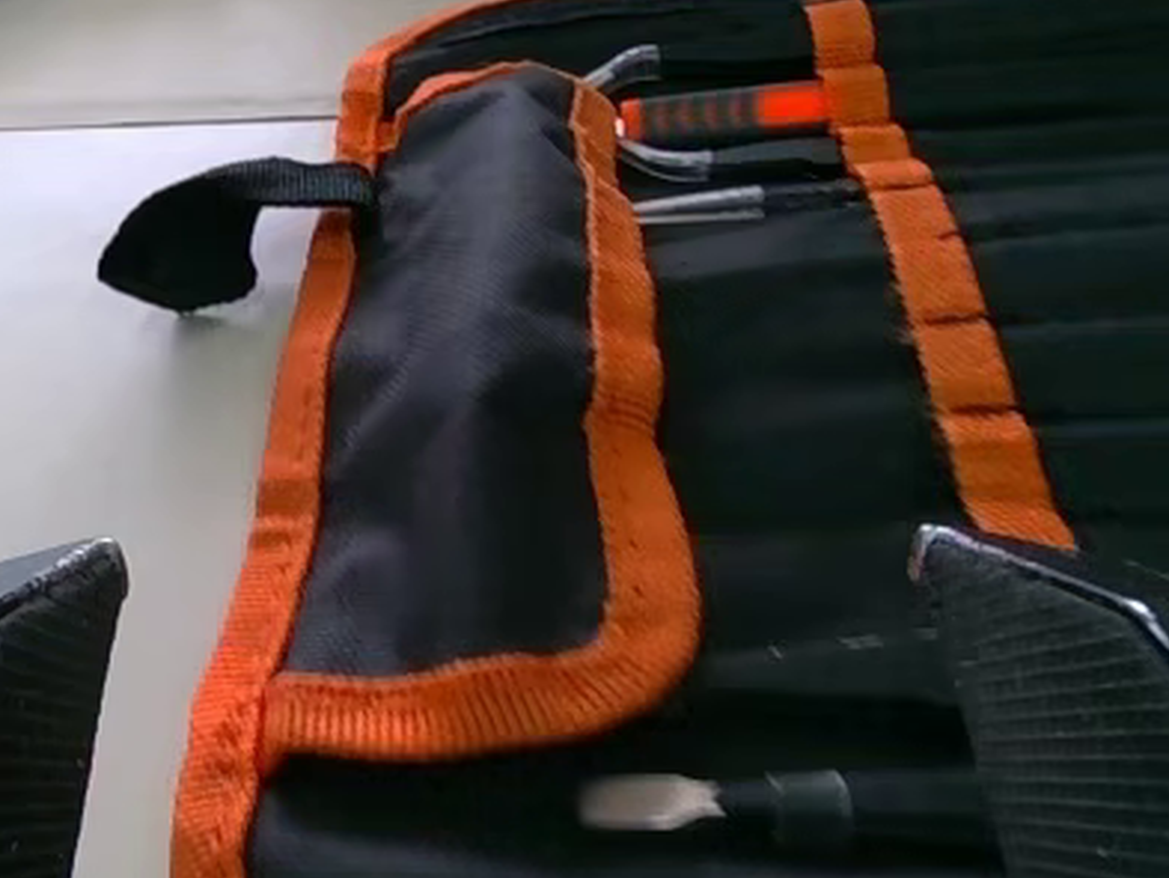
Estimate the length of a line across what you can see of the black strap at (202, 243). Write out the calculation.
Physical size ≈ 5.0 cm
Edges: (106, 282), (371, 176)
Size in pixels = √((371 − 106)² + (282 − 176)²) = 285 px
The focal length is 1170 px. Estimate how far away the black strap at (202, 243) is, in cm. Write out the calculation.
Distance from the camera = focal length × physical size / size in pixels = 1170 × 5.0 / 285 = 20.5 cm
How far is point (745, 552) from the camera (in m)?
0.143
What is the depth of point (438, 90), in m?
0.220
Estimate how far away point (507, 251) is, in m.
0.171
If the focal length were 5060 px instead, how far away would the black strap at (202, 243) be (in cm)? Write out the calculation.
Distance from the camera = focal length × physical size / size in pixels = 5060 × 5.0 / 285 = 88.8 cm
